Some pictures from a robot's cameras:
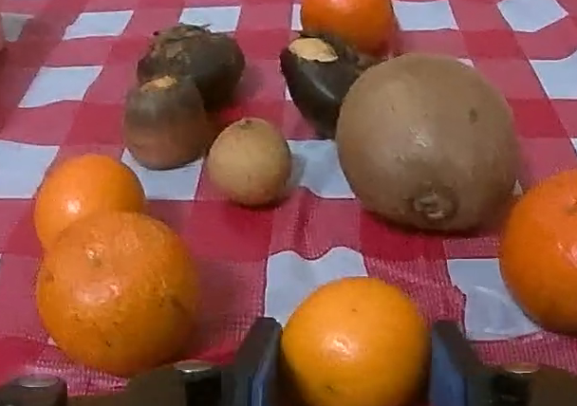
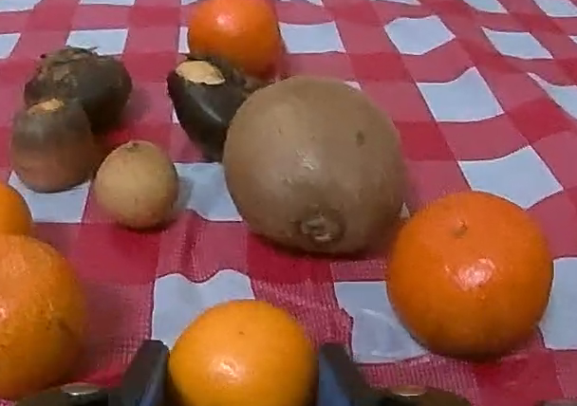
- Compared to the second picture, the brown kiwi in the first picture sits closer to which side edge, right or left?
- right
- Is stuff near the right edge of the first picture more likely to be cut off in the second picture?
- no
